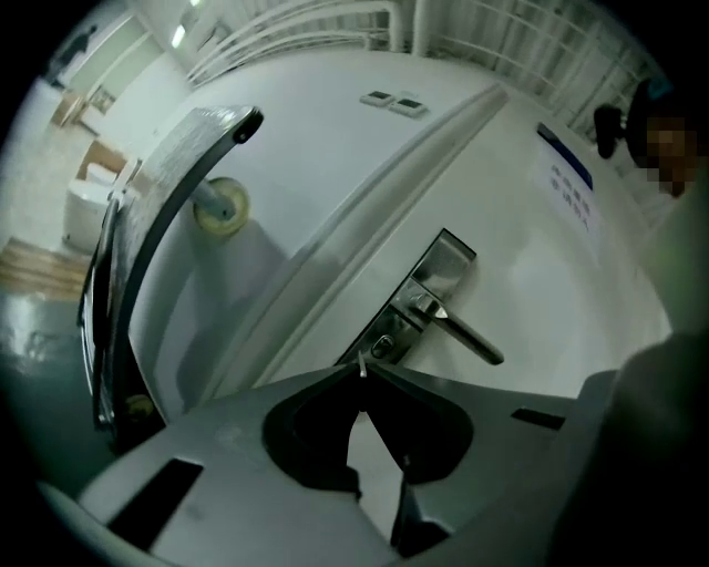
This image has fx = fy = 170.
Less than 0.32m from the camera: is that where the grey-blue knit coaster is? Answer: I don't see any grey-blue knit coaster in this image.
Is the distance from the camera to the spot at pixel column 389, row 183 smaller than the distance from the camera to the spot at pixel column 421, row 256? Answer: No
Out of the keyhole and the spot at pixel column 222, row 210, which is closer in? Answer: The keyhole
